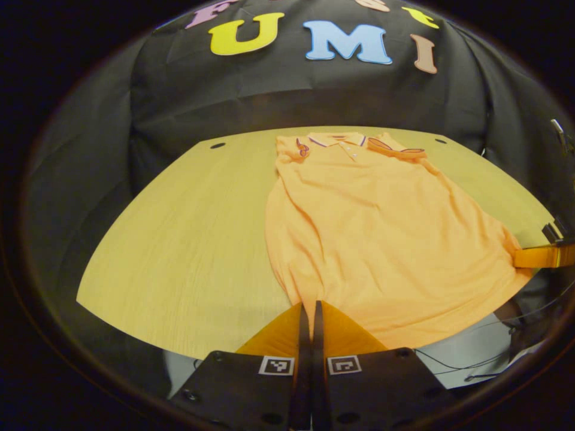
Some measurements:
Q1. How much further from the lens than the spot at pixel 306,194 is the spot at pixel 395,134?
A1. The distance from the camera to the spot at pixel 395,134 exceeds that to the spot at pixel 306,194 by 28.9 cm.

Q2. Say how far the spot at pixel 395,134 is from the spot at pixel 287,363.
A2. The spot at pixel 395,134 and the spot at pixel 287,363 sit about 78.8 cm from each other.

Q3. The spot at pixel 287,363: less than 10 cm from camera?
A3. yes

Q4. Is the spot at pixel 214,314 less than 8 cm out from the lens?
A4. no

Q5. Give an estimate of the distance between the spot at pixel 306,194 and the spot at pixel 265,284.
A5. Measured point to point, the spot at pixel 306,194 and the spot at pixel 265,284 are 17.0 cm apart.

